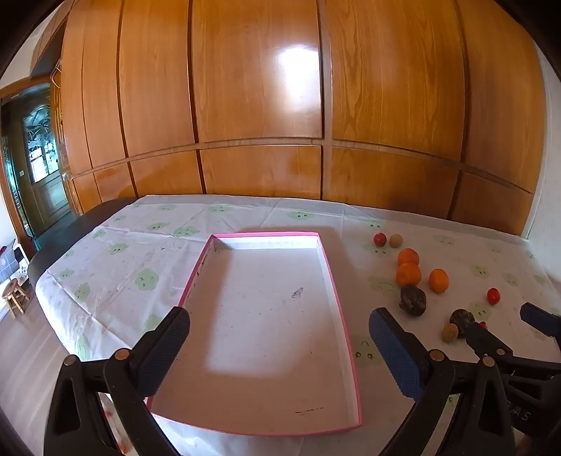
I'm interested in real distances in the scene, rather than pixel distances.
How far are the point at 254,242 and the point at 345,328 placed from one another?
217 mm

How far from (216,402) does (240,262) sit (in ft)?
0.72

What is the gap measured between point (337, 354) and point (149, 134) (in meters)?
0.81

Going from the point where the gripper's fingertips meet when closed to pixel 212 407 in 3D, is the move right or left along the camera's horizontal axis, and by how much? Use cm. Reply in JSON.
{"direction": "left", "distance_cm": 6.3}

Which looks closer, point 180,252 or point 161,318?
point 161,318

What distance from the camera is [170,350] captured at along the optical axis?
8.0 cm

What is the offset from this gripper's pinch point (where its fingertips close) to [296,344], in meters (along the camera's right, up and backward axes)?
(0.020, -0.076, -0.090)

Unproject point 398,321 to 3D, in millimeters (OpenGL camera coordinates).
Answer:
(157, -101, -239)

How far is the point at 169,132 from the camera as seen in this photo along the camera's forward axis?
1.859 feet

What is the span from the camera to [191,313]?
0.835 ft

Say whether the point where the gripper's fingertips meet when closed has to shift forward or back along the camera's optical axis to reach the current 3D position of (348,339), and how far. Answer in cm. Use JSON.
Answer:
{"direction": "forward", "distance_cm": 6.2}

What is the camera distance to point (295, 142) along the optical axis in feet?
1.67

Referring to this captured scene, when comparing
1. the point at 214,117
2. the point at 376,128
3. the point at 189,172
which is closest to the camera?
the point at 376,128

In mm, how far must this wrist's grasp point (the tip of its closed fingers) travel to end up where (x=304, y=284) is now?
173

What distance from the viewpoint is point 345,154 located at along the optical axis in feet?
1.61

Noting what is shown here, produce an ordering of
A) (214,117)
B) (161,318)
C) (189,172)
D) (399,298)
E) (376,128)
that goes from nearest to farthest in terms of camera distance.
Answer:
(161,318) < (399,298) < (376,128) < (214,117) < (189,172)

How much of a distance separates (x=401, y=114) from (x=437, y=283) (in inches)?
15.53

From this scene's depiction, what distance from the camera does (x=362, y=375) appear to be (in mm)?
184

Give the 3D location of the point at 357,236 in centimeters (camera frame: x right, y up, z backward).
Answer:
(15.6, 1.5, -40.7)

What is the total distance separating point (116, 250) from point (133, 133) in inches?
19.93

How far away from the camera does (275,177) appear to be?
57.3 cm

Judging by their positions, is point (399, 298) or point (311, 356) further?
point (399, 298)

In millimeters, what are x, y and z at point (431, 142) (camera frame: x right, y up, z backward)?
(380, 255, -394)

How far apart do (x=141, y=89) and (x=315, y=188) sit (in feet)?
2.31

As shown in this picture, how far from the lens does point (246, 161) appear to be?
56.7 centimetres

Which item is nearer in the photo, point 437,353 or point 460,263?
point 437,353

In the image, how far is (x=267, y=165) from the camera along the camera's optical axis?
0.56 m
